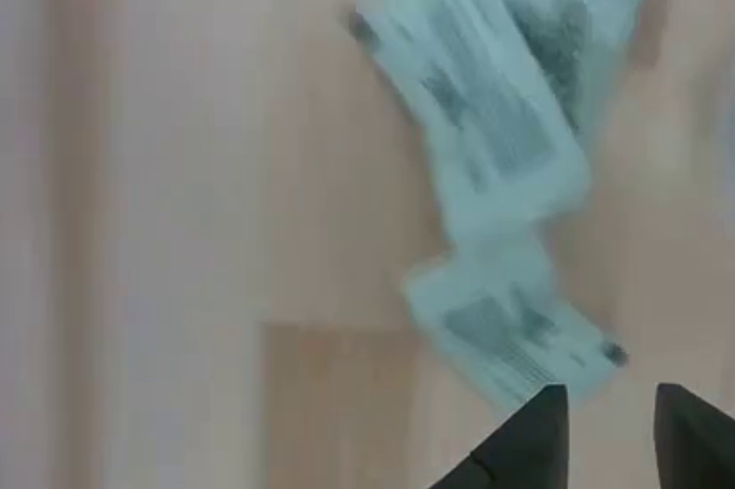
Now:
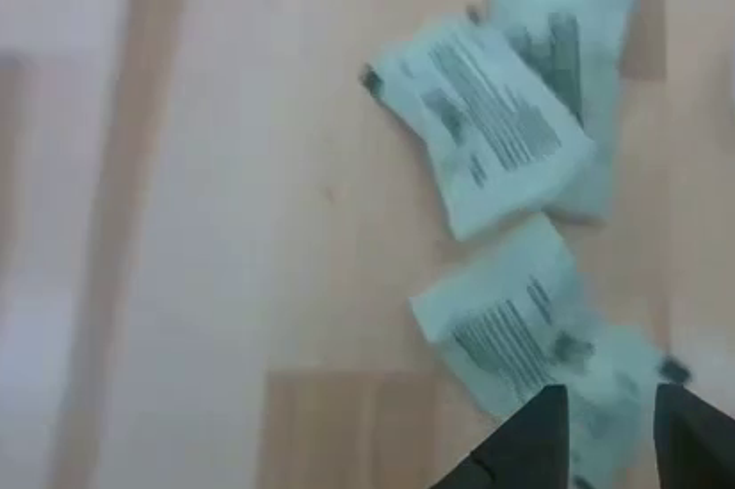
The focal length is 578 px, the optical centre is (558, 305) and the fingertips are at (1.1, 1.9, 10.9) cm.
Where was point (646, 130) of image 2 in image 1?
[633, 120]
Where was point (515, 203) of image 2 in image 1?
[507, 213]
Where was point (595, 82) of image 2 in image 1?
[593, 75]
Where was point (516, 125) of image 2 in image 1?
[515, 129]
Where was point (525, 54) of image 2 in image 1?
[530, 32]
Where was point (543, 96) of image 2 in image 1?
[544, 99]
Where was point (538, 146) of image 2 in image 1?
[534, 155]
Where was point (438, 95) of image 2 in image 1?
[439, 73]
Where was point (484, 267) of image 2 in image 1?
[474, 265]
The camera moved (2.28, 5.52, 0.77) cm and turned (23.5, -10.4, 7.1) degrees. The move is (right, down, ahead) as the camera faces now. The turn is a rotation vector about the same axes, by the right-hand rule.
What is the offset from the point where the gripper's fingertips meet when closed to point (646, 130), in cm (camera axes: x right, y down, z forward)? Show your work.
Match in image 1: (633, 120)
Lens distortion: small
Without the rotation = (633, 120) rotated by (-23.5, 10.4, -7.1) degrees = (729, 347)
Parallax in y = 347 - 130 = 217 px
Pixels from centre = 347 - 305 = 42 px
Depth = (focal length * move down - pixels from centre * move ahead) / parallax = (578 * 5.52 - 42 * 0.77) / 217 = (3190.56 - 32.34) / 217 = 3158.22 / 217 = 14.6 cm
Right of the camera = (x - centre x) * depth / focal length = (646 - 558) * 14.6 / 578 = 2.2 cm
Down from the camera = (y - centre y) * depth / focal length = (130 - 305) * 14.6 / 578 = -4.4 cm
Offset = (right, down, depth) - fingertips = (2.2, -4.4, 14.6) - (1.1, 1.9, 10.9) = (1.1, -6.3, 3.7) cm
Would closing now pinch that exact spot? no
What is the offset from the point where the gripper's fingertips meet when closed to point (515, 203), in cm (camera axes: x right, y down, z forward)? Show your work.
Match in image 1: (507, 213)
Lens distortion: small
Without the rotation = (507, 213) rotated by (-23.5, 10.4, -7.1) degrees = (617, 455)
Parallax in y = 455 - 203 = 252 px
Pixels from centre = 455 - 305 = 150 px
Depth = (focal length * move down - pixels from centre * move ahead) / parallax = (578 * 5.52 - 150 * 0.77) / 252 = (3190.56 - 115.5) / 252 = 3075.06 / 252 = 12.2 cm
Right of the camera = (x - centre x) * depth / focal length = (515 - 558) * 12.2 / 578 = -0.9 cm
Down from the camera = (y - centre y) * depth / focal length = (203 - 305) * 12.2 / 578 = -2.2 cm
Offset = (right, down, depth) - fingertips = (-0.9, -2.2, 12.2) - (1.1, 1.9, 10.9) = (-2.0, -4.1, 1.3) cm
Would closing now pinch that exact spot? no
